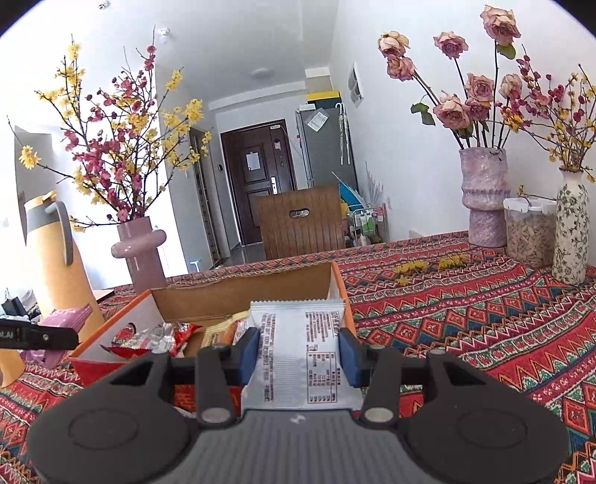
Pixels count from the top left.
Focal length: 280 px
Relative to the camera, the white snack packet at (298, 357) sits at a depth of 12.0 centimetres.
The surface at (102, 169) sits 43.4 centimetres from the camera.
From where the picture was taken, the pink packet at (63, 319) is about 16.3 centimetres away.
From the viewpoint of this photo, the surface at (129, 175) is 51.8 centimetres away.
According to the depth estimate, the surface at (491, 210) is 50.9 centimetres from the camera.
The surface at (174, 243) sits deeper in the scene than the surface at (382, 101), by 128.7 centimetres.
